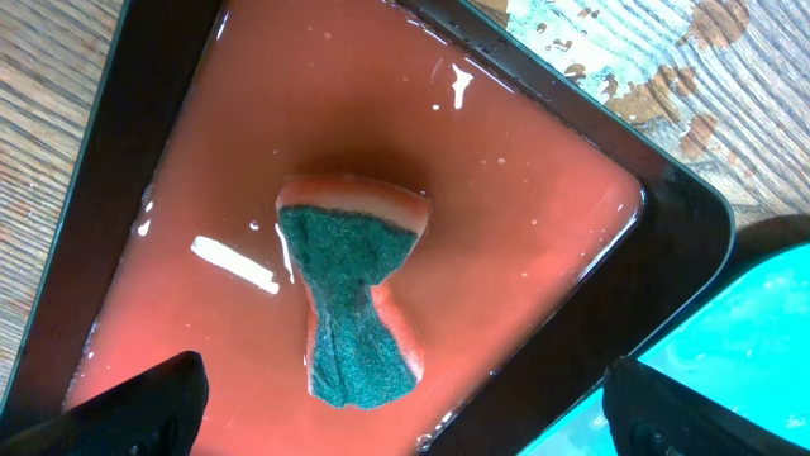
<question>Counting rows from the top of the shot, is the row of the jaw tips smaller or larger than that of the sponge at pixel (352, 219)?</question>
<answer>larger</answer>
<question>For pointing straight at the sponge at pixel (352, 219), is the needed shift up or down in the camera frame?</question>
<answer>up</answer>
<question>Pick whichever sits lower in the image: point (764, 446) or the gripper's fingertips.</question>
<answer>point (764, 446)</answer>
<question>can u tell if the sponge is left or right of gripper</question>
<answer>left</answer>
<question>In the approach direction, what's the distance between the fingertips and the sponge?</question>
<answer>5.4 cm</answer>
